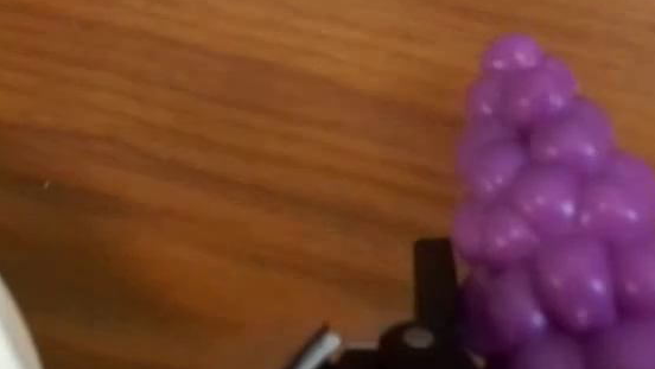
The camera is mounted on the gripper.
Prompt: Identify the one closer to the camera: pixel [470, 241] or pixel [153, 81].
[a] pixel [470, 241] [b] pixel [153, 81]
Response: a

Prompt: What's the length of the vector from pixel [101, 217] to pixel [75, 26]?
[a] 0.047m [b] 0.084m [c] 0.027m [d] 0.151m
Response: a

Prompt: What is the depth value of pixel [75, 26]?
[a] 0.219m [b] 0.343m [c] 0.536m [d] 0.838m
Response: a

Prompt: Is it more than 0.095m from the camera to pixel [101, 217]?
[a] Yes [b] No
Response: a

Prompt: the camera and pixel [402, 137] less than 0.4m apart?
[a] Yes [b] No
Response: a

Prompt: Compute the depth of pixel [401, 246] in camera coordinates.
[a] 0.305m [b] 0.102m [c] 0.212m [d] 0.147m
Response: c

